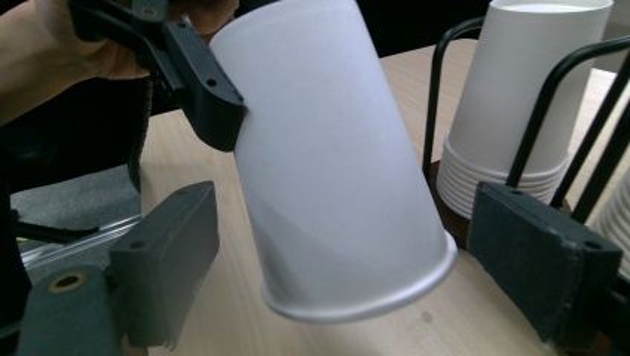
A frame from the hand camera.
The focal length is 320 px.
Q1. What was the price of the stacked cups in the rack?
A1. The price of the cups cannot be determined from the photo.

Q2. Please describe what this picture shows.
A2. A white cup is held upside down by a dark gripper above a light wooden surface, with stacked white cups in a black wire rack to the right and part of a person's hand at the upper left.

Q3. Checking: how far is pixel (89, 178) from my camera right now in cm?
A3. 155.6 cm

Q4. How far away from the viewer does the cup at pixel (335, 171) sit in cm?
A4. 9.5 cm

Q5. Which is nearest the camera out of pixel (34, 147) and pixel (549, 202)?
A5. pixel (549, 202)

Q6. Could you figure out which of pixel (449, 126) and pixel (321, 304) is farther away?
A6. pixel (449, 126)

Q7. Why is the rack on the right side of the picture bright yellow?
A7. The rack is black, not yellow.

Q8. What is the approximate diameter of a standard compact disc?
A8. Approximately 12 centimetres.

